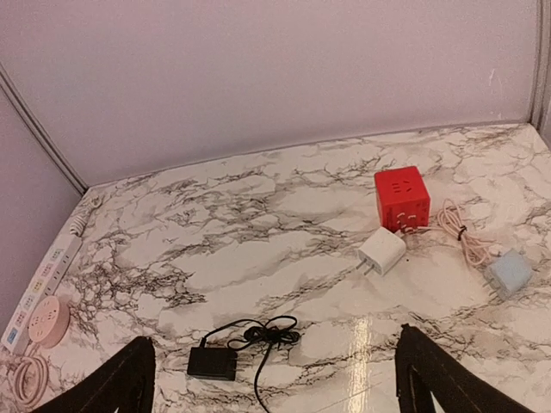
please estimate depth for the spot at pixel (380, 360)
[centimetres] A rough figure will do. Looks like 26 centimetres.
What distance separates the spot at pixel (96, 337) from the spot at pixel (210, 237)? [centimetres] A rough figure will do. Close to 25 centimetres.
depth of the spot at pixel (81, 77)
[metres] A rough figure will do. I'd say 0.55 metres.
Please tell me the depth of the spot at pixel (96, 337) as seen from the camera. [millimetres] 385 millimetres or so.
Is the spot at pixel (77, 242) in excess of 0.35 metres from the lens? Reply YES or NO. YES.
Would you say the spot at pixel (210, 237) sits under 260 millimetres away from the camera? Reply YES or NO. NO.
